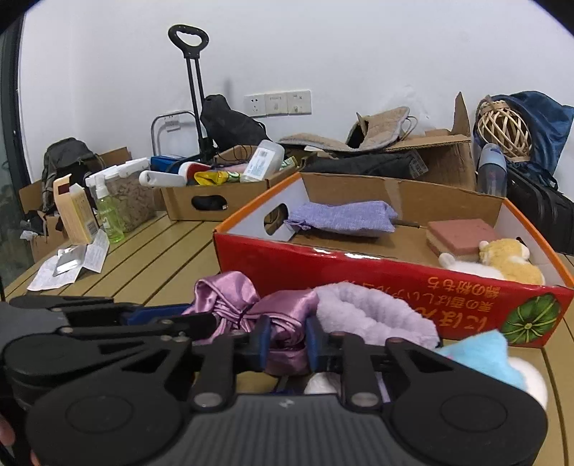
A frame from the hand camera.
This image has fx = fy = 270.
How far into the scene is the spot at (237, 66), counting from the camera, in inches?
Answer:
31.5 inches.
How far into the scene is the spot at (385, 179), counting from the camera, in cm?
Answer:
35.4 centimeters.
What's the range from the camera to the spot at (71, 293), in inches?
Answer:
11.2 inches.
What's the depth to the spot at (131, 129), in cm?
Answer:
105.6 centimeters.
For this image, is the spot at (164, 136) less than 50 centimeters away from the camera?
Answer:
Nope.
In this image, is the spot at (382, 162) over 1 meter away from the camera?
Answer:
Nope.
